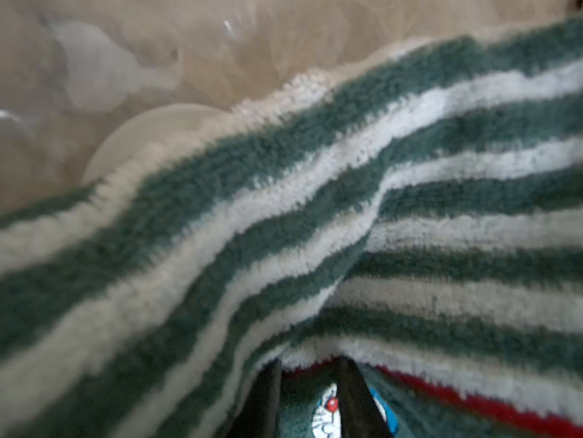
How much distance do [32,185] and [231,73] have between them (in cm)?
6.1

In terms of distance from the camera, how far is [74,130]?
7.6cm

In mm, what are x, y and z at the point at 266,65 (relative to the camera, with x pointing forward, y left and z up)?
(98, 8, 50)

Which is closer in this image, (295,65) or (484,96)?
(484,96)

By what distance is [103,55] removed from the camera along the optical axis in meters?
0.08

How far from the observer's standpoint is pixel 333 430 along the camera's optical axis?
0.296 ft

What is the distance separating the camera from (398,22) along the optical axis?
0.406 feet

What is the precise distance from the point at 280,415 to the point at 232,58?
0.11 meters

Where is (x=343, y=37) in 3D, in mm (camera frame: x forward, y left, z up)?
(111, -22, 70)

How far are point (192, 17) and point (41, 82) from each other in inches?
1.69

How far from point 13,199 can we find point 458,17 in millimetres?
201

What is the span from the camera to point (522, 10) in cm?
17.4

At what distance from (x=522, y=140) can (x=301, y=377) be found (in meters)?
0.09

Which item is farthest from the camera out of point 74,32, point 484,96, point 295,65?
point 295,65

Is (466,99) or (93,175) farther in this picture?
(93,175)

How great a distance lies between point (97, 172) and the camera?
79 millimetres

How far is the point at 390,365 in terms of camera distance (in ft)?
0.26

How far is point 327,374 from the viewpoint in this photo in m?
0.09

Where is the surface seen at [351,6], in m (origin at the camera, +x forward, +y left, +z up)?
(0.111, -0.025, 0.082)

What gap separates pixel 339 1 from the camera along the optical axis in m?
0.11

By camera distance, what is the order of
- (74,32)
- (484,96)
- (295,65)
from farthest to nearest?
(295,65) > (74,32) > (484,96)

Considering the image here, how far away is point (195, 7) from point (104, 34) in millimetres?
26

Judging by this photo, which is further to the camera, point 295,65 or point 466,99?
point 295,65
